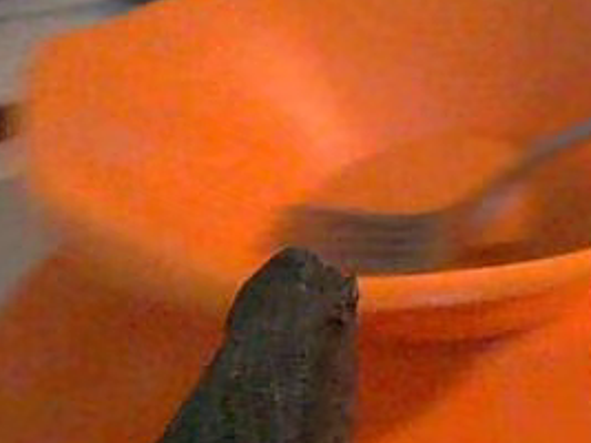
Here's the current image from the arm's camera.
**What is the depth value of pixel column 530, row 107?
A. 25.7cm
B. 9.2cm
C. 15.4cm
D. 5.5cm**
A

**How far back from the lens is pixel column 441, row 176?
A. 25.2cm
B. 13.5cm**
A

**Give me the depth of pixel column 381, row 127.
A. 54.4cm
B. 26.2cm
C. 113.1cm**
B

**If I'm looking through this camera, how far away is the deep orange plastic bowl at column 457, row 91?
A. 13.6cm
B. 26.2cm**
B

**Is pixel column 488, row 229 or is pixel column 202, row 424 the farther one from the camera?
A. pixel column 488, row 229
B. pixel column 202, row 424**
A

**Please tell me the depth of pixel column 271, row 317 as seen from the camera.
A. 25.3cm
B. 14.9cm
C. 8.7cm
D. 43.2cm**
C

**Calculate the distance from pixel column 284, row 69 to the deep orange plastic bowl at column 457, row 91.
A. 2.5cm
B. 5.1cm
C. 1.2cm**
B

